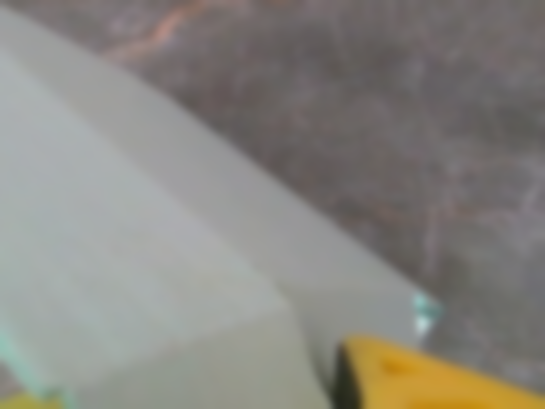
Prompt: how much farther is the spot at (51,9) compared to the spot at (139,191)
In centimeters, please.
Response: by 23.1 centimetres

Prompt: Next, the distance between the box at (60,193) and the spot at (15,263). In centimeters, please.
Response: 1.5 centimetres or so.

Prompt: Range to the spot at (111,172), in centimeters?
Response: Maybe 8.6 centimetres.

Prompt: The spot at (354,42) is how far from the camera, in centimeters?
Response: 23.5 centimetres.

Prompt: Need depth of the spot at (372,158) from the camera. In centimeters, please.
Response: Estimated at 22.7 centimetres.

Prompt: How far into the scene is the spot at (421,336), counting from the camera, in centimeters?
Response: About 21.1 centimetres.

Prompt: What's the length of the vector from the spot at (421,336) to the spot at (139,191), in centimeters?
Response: Roughly 15.3 centimetres.

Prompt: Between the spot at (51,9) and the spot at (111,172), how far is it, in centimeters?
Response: I'd say 27.0 centimetres.

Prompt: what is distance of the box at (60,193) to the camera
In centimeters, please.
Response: Maybe 7.8 centimetres.

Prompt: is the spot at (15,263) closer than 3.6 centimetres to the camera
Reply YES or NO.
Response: NO

